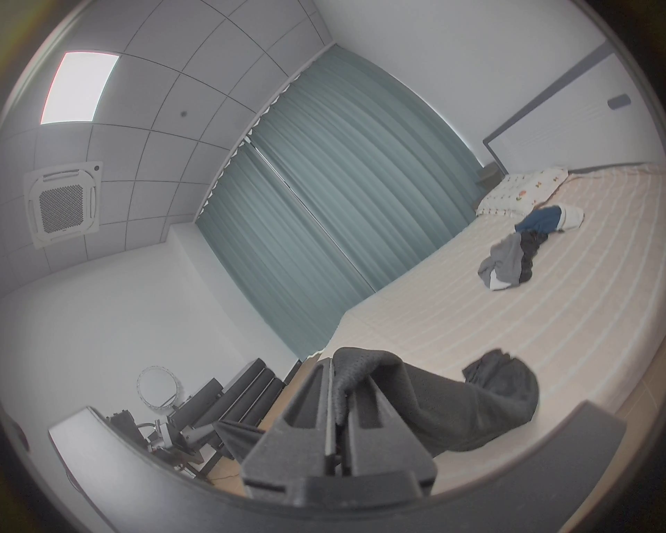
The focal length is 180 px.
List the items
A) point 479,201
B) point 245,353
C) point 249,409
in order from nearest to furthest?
1. point 479,201
2. point 249,409
3. point 245,353

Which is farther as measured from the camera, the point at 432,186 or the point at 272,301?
the point at 272,301

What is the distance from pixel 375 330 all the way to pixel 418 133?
1.83 m

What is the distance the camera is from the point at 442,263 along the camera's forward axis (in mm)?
1086

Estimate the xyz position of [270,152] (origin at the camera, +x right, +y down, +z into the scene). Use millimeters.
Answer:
(-752, -1384, 1883)

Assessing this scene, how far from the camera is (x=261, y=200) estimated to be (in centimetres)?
208.3

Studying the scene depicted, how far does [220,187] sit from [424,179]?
2669 millimetres

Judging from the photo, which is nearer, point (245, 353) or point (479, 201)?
point (479, 201)

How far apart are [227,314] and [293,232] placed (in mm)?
1463

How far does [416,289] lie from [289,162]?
1.85 m

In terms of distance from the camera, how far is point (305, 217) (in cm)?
196.9

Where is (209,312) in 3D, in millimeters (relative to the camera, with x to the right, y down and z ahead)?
(-1785, 665, 2245)

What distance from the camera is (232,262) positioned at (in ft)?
8.25

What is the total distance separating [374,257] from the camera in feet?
6.09

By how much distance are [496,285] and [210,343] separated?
2885 millimetres

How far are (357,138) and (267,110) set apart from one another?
50.51 inches

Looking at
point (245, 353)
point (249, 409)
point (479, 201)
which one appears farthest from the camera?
point (245, 353)

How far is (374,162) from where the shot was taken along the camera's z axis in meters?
1.60

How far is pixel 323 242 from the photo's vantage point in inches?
77.99

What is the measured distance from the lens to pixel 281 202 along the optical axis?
2008mm

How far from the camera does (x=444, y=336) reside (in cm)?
56.8

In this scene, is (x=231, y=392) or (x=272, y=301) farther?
(x=272, y=301)

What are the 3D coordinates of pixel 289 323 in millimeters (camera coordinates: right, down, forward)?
(-611, 822, 2469)
